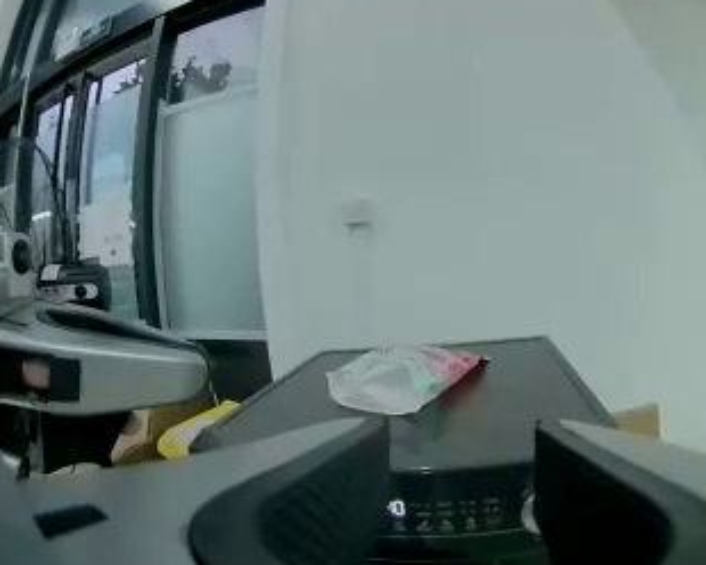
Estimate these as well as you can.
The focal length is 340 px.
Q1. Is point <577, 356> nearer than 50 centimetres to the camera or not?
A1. Nope.

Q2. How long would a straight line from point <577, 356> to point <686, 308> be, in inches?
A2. 17.1 inches.

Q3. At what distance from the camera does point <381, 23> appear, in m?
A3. 1.063 metres.

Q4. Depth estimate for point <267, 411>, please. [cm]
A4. 58.5 centimetres.

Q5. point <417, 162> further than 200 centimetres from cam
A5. Nope.

